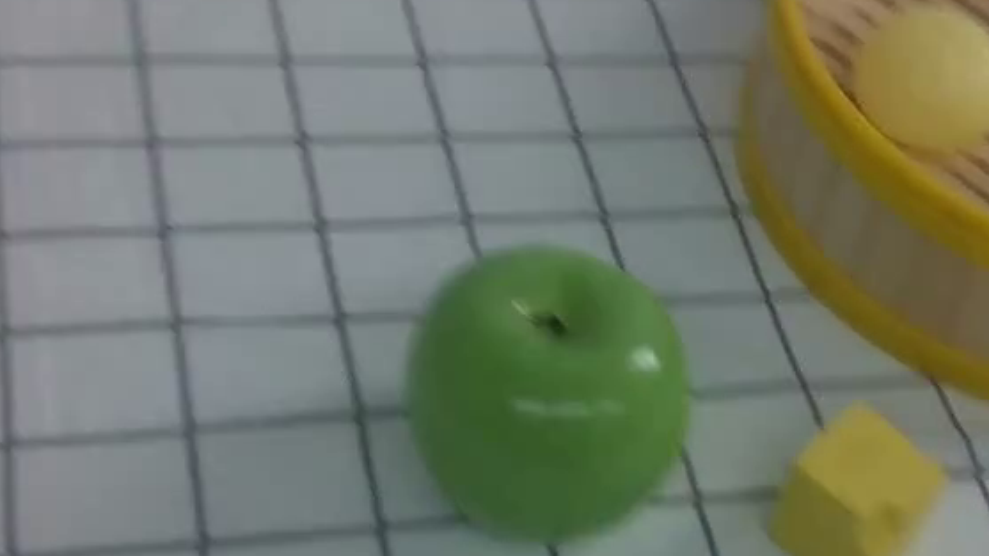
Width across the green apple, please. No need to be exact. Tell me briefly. Probably around 8 centimetres.
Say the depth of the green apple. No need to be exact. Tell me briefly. Close to 43 centimetres.
